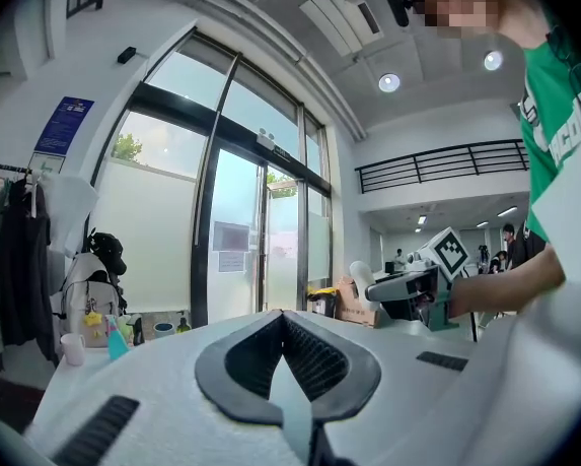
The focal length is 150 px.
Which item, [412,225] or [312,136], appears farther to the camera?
[412,225]

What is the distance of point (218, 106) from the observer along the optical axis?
55.63 inches

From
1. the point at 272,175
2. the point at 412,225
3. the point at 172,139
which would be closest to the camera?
the point at 172,139

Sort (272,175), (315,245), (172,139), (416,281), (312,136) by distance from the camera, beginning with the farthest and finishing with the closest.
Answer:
(312,136), (315,245), (272,175), (172,139), (416,281)

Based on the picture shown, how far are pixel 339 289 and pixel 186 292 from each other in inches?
88.74

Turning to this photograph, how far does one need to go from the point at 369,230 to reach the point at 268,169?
3.99m

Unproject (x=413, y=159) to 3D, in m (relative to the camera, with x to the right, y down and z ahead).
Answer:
(3.213, -1.896, 3.207)

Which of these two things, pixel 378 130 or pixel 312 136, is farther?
pixel 378 130

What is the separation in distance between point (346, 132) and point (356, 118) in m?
0.55

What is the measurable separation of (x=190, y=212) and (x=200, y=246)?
0.34m

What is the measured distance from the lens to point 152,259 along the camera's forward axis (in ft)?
3.26

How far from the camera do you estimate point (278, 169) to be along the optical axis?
85.19 inches

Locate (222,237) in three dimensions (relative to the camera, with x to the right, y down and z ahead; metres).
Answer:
(-0.702, 0.041, 1.490)

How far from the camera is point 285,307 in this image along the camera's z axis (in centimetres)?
207.9

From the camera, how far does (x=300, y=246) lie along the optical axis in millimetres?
2403

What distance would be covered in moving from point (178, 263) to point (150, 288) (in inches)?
13.19

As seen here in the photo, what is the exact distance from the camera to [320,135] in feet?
11.86

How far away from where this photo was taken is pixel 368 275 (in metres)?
0.24

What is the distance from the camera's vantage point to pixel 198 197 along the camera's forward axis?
124.9cm

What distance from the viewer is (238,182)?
1689 mm

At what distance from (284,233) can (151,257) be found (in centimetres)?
161.7

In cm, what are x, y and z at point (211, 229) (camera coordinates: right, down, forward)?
(-78.3, -3.2, 140.2)

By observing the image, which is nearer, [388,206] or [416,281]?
[416,281]
